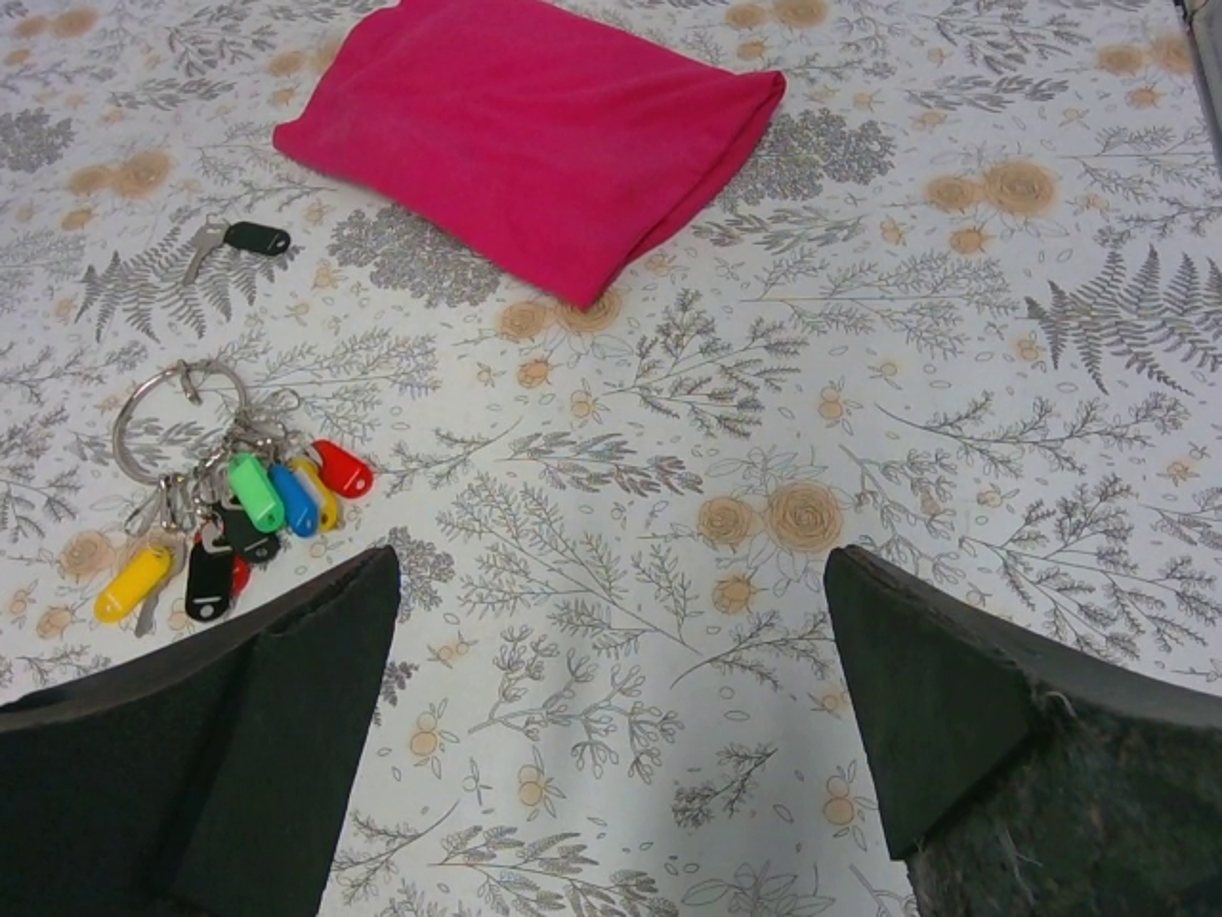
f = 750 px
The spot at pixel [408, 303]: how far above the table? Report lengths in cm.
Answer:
0
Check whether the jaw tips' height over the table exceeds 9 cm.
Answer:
Yes
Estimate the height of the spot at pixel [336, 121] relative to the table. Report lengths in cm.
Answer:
2
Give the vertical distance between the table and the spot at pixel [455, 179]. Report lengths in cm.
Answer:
2
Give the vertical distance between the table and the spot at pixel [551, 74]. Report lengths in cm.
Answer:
2
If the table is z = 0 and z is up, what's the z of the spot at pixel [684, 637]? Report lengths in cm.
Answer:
0
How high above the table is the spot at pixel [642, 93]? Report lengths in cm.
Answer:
2
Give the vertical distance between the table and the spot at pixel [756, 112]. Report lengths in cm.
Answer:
2
